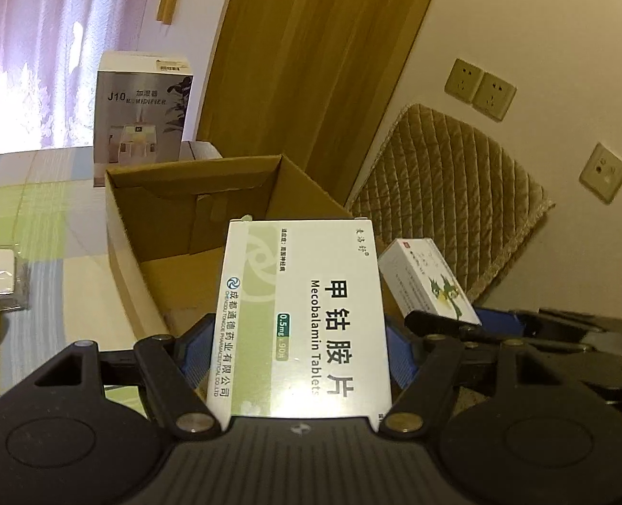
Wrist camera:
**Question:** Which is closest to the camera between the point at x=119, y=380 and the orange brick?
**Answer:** I don't see the orange brick anywhere in the frame.

**Question:** Distance from camera to the humidifier carton at x=142, y=106 minus distance to the point at x=496, y=356: what is it (inches)?
**Answer:** About 12.9 inches.

**Question:** Where in the image can you see an open cardboard box?
**Answer:** x=192, y=216

**Question:** depth from camera for the checked tablecloth
In inches, please.
**Answer:** About 14.2 inches.

